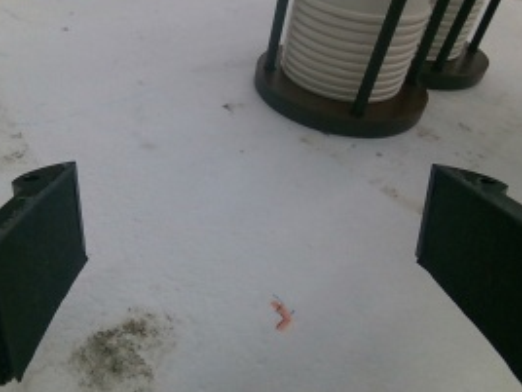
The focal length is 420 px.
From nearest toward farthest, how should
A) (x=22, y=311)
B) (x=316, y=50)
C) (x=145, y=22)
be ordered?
(x=22, y=311)
(x=316, y=50)
(x=145, y=22)

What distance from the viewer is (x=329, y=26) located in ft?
0.74

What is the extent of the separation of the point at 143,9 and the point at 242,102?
0.17m

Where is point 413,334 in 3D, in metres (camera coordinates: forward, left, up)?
(0.152, -0.051, -0.047)

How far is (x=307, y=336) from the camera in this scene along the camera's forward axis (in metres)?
0.14

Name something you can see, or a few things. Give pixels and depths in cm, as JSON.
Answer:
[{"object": "small pink scrap", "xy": [281, 312], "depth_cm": 14.9}]

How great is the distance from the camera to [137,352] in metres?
0.13

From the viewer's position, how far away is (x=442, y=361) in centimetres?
14.6

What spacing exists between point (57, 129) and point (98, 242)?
83 mm

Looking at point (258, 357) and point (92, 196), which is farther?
point (92, 196)

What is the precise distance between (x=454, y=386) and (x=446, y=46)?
0.744ft

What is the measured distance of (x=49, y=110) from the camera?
0.22 meters

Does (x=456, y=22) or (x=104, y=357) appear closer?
(x=104, y=357)

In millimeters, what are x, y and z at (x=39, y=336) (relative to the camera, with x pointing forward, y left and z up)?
(73, 40, -26)

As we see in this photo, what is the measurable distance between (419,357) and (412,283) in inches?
1.22

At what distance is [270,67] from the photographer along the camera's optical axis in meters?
0.27

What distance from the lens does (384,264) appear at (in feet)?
0.57

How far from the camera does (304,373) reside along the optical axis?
134mm
